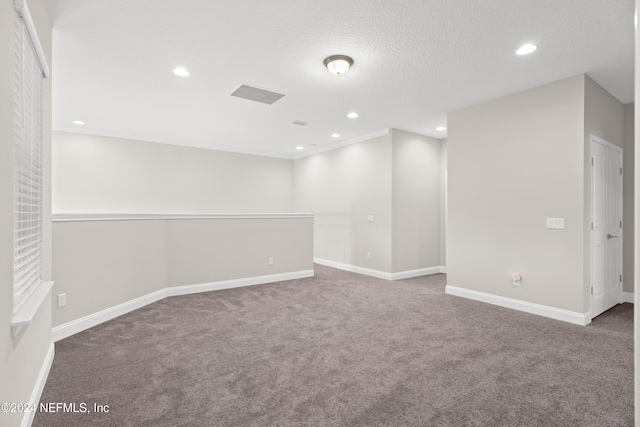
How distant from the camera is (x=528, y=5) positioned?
235cm

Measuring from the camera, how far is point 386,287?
5.11 m

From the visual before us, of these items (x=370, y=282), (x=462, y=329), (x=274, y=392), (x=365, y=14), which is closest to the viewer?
(x=274, y=392)

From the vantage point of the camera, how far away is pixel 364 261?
247 inches

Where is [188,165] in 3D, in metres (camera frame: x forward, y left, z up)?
(6.95, 2.89, 1.05)

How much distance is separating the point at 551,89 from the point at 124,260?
5.36m

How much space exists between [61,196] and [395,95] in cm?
596

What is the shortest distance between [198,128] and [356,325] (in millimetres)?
4515

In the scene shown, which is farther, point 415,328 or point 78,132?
point 78,132

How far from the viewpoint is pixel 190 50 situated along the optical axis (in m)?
2.99

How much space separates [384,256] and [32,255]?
4.88 metres

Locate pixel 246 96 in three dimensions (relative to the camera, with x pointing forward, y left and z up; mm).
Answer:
(4203, 976, 1554)

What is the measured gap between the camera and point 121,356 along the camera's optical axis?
2.60 m

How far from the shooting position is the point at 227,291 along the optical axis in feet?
15.7

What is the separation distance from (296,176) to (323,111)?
3.68 metres

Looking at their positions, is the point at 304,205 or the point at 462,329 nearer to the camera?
the point at 462,329

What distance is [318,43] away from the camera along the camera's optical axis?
2.88 m

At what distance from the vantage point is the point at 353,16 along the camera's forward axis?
2486 mm

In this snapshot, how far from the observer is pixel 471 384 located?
7.20ft

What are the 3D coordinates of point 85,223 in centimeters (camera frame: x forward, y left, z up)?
(320, 237, -10)

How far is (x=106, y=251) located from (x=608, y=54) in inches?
215

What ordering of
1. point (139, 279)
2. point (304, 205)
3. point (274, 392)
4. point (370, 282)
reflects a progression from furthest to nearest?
1. point (304, 205)
2. point (370, 282)
3. point (139, 279)
4. point (274, 392)

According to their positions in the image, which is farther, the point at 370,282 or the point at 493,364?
the point at 370,282
